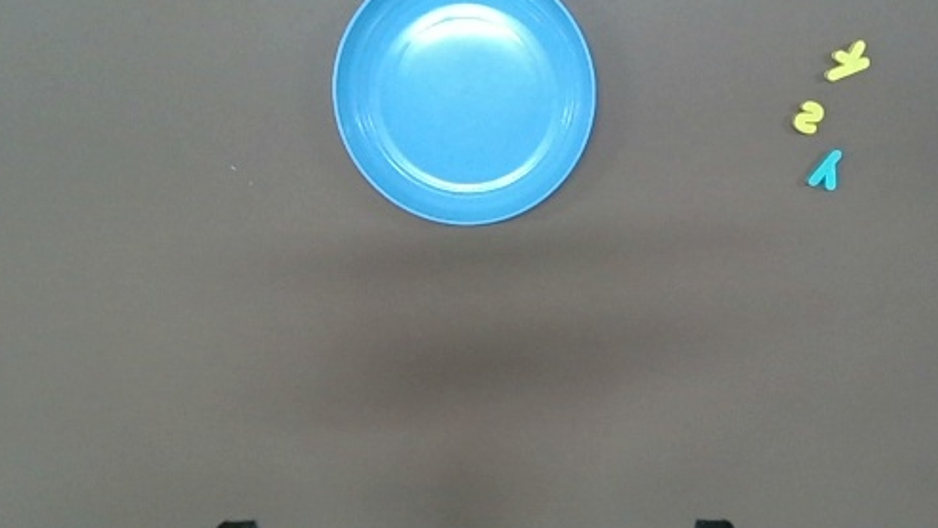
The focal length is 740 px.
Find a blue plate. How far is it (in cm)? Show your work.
Pixel: (464, 61)
Edges: (333, 92), (595, 92)
Size in the image = 595 - 333 = 262 px
Real size ≈ 19.8 cm
Depth = focal length · real size / size in the image = 740 · 19.8 / 262 = 55.9 cm
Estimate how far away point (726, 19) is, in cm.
56.8
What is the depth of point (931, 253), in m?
0.619
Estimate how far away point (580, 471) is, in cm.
66.6
